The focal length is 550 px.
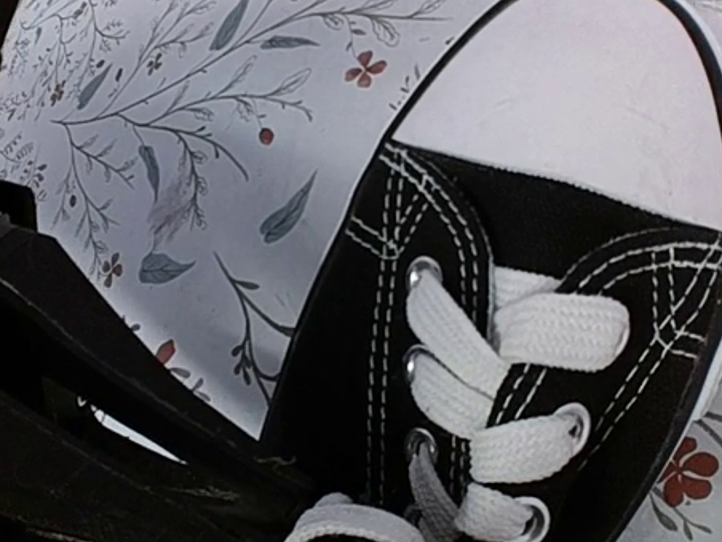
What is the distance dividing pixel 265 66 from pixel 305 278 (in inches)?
3.50

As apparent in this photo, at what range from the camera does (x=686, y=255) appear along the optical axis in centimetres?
7.6

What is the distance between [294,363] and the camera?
12.2 centimetres

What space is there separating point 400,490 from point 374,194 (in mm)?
62

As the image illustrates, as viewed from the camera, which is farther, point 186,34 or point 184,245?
point 186,34

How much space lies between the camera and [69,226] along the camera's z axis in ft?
0.80

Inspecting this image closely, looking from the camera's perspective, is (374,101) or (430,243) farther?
(374,101)

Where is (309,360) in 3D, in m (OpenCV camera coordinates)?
(-0.012, 0.020, 0.120)

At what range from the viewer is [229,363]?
0.17 m

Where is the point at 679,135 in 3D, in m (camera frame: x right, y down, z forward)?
(0.054, -0.022, 0.079)

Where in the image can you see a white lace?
(363, 520)

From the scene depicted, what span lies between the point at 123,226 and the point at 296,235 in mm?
95

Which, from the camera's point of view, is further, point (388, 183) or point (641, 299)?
point (388, 183)

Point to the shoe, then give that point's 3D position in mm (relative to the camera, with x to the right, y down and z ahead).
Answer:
[555, 283], at (31, 2, 83)

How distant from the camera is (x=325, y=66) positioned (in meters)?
0.18

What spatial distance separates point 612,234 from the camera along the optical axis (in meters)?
0.08

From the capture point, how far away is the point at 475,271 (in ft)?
0.31

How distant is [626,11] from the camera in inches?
3.38

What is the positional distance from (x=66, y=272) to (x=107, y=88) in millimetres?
205
